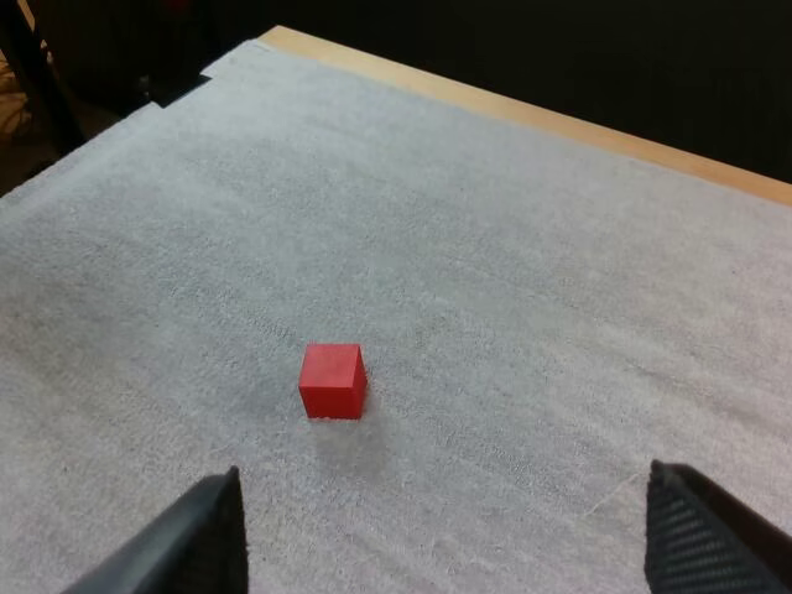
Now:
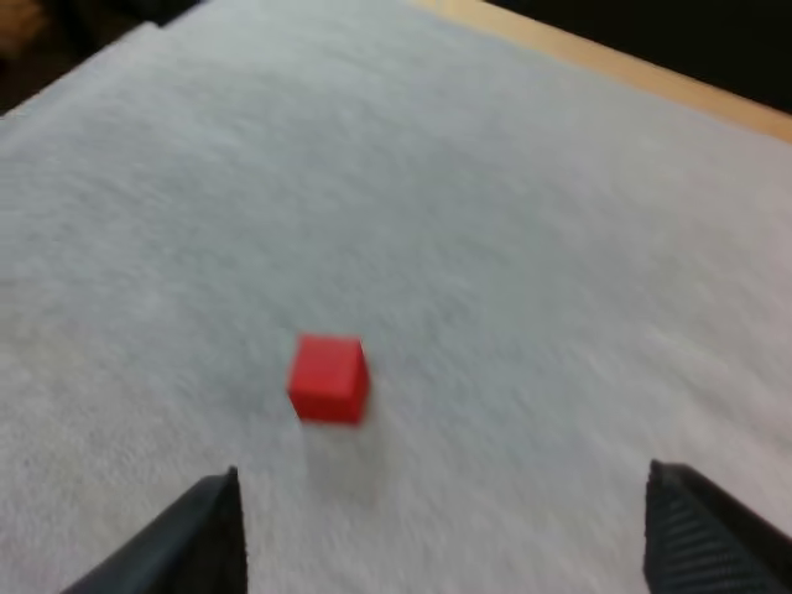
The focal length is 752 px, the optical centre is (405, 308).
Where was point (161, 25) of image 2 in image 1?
[163, 105]
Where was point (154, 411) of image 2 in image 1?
[178, 419]
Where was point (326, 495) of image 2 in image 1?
[336, 477]
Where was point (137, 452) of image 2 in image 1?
[166, 453]
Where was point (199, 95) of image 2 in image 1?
[201, 162]
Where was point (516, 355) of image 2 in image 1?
[493, 355]
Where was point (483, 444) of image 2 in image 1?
[470, 427]
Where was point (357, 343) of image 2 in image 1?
[357, 350]
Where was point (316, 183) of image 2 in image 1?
[309, 228]
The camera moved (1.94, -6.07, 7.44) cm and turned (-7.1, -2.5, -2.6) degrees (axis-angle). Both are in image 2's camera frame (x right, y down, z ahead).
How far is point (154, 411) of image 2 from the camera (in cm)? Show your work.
Same point in image 1: (178, 419)
Lens distortion: small
With the camera's turn undone = (178, 419) rotated by (7.1, 2.5, 2.6) degrees = (213, 315)
Disparity in y = 315 − 411 = -96 px
Pixels from centre = 315 − 308 = 7 px
Depth = (focal length × move down − pixels from centre × move ahead) ÷ disparity = (752 × (-6.07) − 7 × 7.44) ÷ (-96) = (-4564.64 − 52.08) ÷ (-96) = -4616.72 ÷ (-96) = 48.1 cm
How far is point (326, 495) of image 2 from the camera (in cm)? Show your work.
Same point in image 1: (336, 477)
Lens distortion: small
With the camera's turn undone = (336, 477) rotated by (7.1, 2.5, 2.6) degrees = (365, 378)
Disparity in y = 378 − 495 = -117 px
Pixels from centre = 378 − 308 = 70 px
Depth = (focal length × move down − pixels from centre × move ahead) ÷ disparity = (752 × (-6.07) − 70 × 7.44) ÷ (-117) = (-4564.64 − 520.8) ÷ (-117) = -5085.44 ÷ (-117) = 43.5 cm
